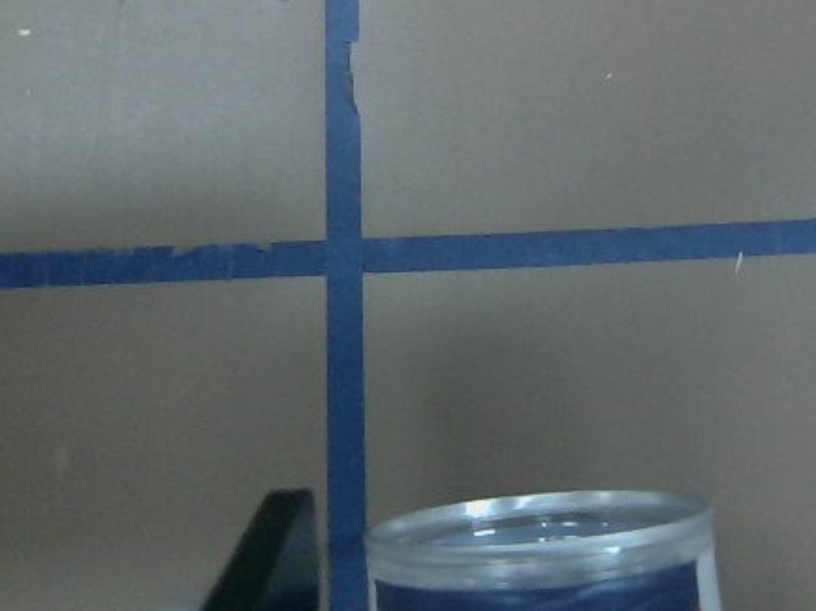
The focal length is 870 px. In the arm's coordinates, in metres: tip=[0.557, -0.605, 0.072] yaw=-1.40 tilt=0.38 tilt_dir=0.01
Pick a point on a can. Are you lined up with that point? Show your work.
Can: at (576, 564)
Spot straight below the gripper: (545, 487)
Gap right in the image ≈ -0.001 m
Gap up in the image ≈ -0.009 m
Image right, in the arm's axes = (cos(yaw), sin(yaw)) = (cos(-1.40), sin(-1.40)) = (0.170, -0.985)
Image up, in the arm's axes = (-sin(yaw), cos(yaw)) = (0.985, 0.170)
Move = gap right × image right + gap up × image up = -0.001 × (0.170, -0.985) + (-0.009) × (0.985, 0.170) = (-0.009, -0.001) m
Target = tip + move = (0.557, -0.605) + (-0.009, -0.001) = (0.548, -0.606) m
Distance to move = √((-0.009)² + (-0.001)²) = 0.009 m
Lined up (within 0.02 m)? 0.009 < 0.02, so yes
